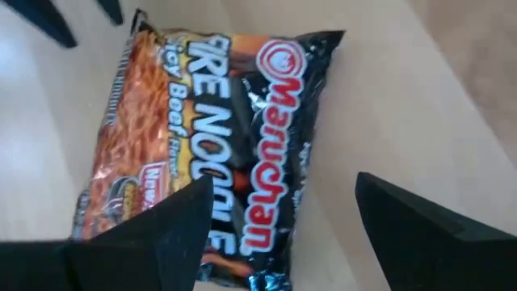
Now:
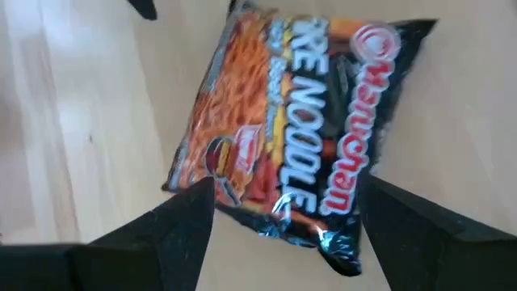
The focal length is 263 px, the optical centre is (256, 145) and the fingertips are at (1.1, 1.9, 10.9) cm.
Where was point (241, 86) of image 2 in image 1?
[140, 119]
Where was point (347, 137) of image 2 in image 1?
[260, 166]
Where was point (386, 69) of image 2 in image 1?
[295, 87]
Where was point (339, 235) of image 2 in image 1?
[265, 275]
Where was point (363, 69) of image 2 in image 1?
[270, 89]
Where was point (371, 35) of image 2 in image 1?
[276, 52]
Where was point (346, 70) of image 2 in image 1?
[253, 92]
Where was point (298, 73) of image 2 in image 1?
[200, 99]
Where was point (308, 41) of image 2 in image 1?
[207, 64]
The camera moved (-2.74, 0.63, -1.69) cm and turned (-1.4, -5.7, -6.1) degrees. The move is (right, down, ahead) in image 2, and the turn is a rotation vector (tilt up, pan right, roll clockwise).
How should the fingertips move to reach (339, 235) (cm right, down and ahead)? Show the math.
Same point in image 1: (265, 275)
Lens distortion: small
Without the rotation = (265, 275) rotated by (1.4, 5.7, 6.1) degrees = (278, 269)
Shift in x = 278 - 339 = -61 px
Pixels from centre = 278 - 256 = 22 px
Depth = (focal length * move right - pixels from centre * move ahead) / shift = (263 * (-2.74) - 22 * (-1.69)) / (-61) = (-720.62 - (-37.18)) / (-61) = -683.44 / (-61) = 11.2 cm
Right of the camera = (x - centre x) * depth / focal length = (339 - 256) * 11.2 / 263 = 3.5 cm
Down from the camera = (y - centre y) * depth / focal length = (235 - 145) * 11.2 / 263 = 3.8 cm
From the fingertips = (right, down, depth) - fingertips = (3.5, 3.8, 11.2) - (1.1, 1.9, 10.9) = (2.4, 1.9, 0.3) cm
Between the fingers? no
